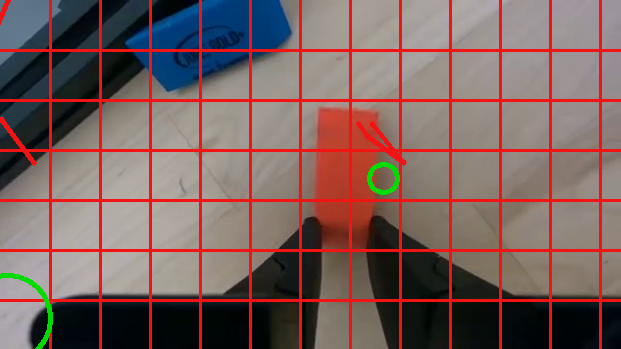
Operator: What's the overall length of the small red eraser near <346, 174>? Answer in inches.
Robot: 1.6 inches.
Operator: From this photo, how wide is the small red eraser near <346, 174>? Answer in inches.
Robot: 0.7 inches.
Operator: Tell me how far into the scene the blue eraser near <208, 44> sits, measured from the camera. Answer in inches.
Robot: 3.8 inches.
